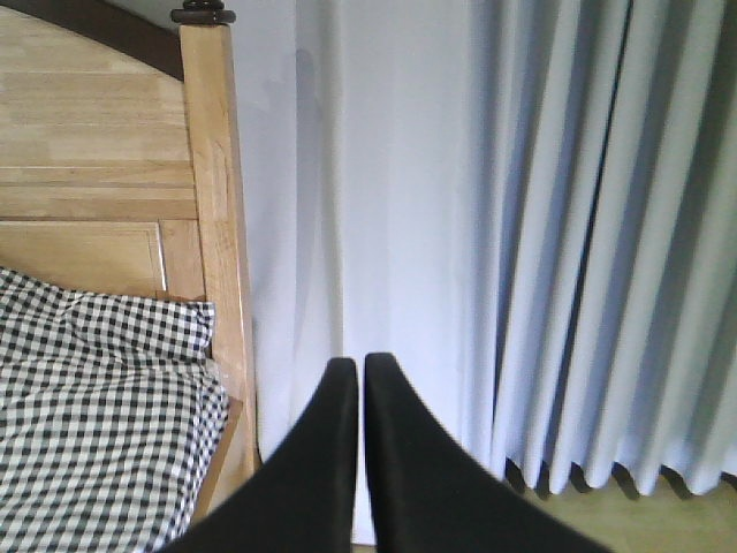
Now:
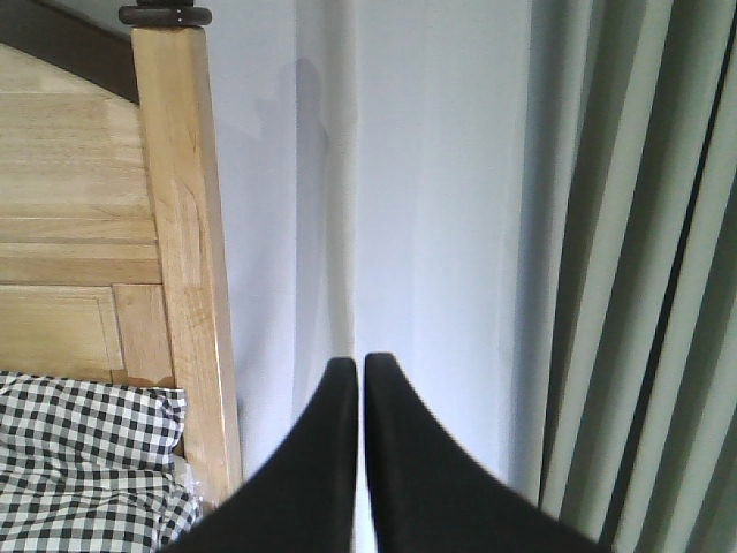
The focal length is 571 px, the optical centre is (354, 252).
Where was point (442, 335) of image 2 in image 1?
[411, 265]
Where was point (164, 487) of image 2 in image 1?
[200, 372]
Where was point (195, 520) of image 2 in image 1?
[223, 398]
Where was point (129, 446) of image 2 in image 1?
[172, 343]
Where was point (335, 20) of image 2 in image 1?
[327, 19]
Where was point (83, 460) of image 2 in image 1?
[138, 352]
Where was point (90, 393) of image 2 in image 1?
[141, 305]
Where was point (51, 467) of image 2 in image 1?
[114, 356]
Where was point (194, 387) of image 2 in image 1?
[220, 301]
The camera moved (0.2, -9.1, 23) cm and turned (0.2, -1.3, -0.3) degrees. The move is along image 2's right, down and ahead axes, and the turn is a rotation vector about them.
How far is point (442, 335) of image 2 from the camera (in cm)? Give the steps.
In image 1: (411, 265)
Lens distortion: small
With the camera's turn undone = (411, 265) rotated by (-0.2, 1.3, 0.3) degrees = (424, 267)
Shift in y = 267 - 335 = -68 px
Pixels from centre = 267 - 252 = 15 px
Depth = (focal length * move down - pixels from centre * move ahead) / shift = (571 * (-9.1) - 15 * 23) / (-68) = (-5196.1 - 345) / (-68) = -5541.1 / (-68) = 81.5 cm
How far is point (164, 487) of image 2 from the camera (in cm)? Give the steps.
In image 1: (200, 372)
Lens distortion: small
With the camera's turn undone = (200, 372) rotated by (-0.2, 1.3, 0.3) degrees = (213, 373)
Shift in y = 373 - 487 = -114 px
Pixels from centre = 373 - 252 = 121 px
Depth = (focal length * move down - pixels from centre * move ahead) / shift = (571 * (-9.1) - 121 * 23) / (-114) = (-5196.1 - 2783) / (-114) = -7979.1 / (-114) = 70.0 cm
